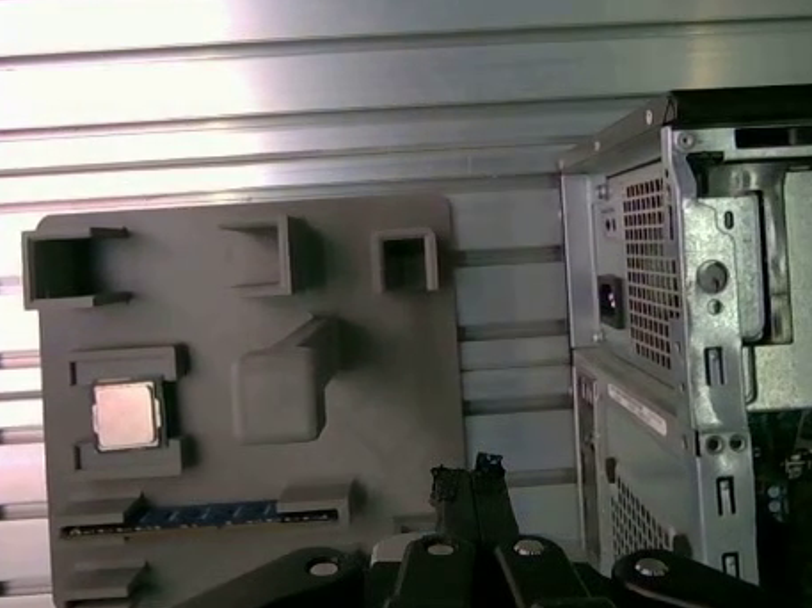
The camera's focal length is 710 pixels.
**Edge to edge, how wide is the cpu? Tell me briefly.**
3.4 centimetres wide.

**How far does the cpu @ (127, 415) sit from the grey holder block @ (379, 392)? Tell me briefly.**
12.8 centimetres or so.

